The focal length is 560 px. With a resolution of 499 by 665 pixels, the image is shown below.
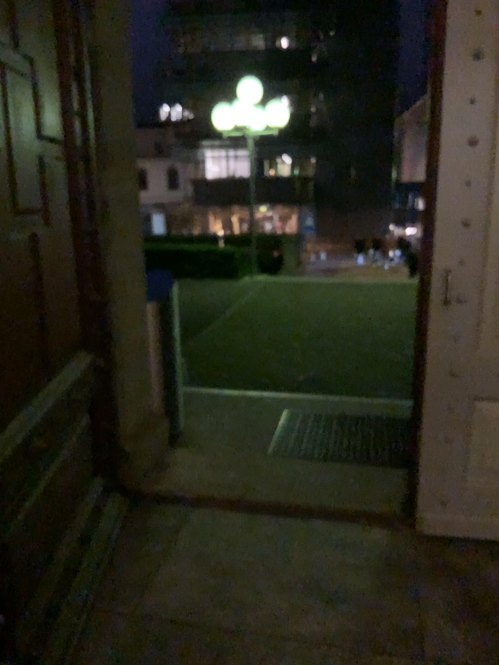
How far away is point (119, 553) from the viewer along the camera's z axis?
2.43 metres

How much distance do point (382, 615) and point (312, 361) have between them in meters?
2.62

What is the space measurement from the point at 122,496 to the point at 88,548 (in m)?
0.53

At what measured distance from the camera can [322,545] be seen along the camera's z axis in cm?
245

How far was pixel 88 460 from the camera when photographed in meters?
2.40

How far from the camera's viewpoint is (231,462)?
323 cm

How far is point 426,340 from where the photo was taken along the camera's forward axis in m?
2.40

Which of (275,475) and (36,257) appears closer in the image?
(36,257)

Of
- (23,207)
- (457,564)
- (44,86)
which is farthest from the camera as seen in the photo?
(457,564)

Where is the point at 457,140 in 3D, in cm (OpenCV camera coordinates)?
(80, -71, 217)

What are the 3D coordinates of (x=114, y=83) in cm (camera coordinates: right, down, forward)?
(-61, -110, 257)

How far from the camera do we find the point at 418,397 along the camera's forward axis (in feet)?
8.07

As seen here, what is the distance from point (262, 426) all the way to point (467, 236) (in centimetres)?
198

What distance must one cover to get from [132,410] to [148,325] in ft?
1.65

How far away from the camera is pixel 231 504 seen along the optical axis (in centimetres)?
278

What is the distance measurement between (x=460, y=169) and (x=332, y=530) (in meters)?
1.64

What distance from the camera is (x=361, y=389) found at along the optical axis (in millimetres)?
4277

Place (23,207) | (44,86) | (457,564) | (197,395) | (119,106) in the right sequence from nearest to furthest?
(23,207)
(44,86)
(457,564)
(119,106)
(197,395)

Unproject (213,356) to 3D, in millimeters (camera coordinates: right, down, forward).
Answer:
(-306, 266, 4883)

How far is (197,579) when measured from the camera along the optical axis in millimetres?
2258

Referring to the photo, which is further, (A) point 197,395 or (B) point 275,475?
(A) point 197,395

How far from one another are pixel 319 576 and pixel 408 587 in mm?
342

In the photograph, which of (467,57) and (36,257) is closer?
(36,257)
